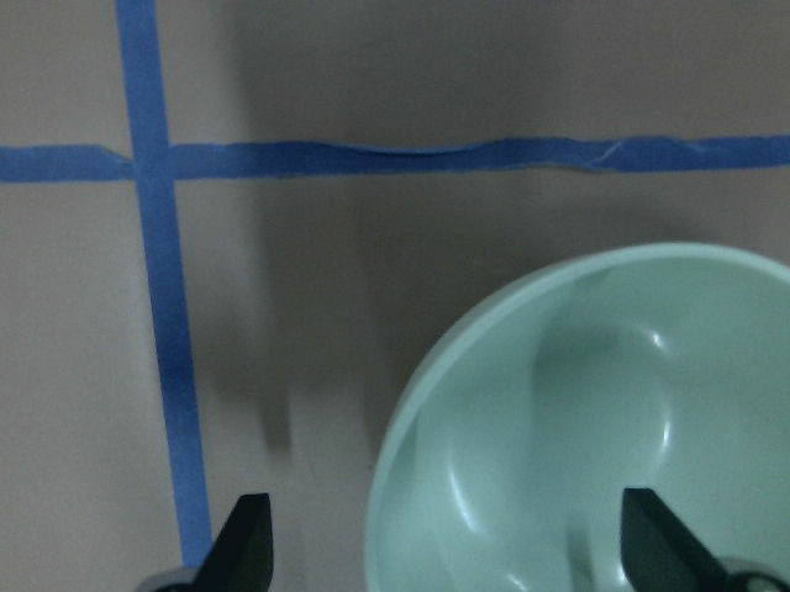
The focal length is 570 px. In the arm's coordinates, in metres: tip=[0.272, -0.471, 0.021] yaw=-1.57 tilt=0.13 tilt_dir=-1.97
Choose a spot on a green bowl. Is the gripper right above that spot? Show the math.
Green bowl: pixel (621, 369)
Where the gripper would land: (435, 482)
Error right in the image: about 0.061 m
Error up in the image: about 0.030 m
Image right, in the arm's axes = (cos(yaw), sin(yaw)) = (cos(-1.57), sin(-1.57)) = (0.001, -1.000)
Image up, in the arm's axes = (-sin(yaw), cos(yaw)) = (1.000, 0.001)
Move = error right * image right + error up * image up = 0.061 * (0.001, -1.000) + 0.030 * (1.000, 0.001) = (0.030, -0.061) m
New position = tip + move = (0.272, -0.471) + (0.030, -0.061) = (0.302, -0.532) m
Length of the move = sqrt(0.030^2 + (-0.061)^2) = 0.068 m
Lined up (within 0.02 m)? 0.068 >= 0.02, so no
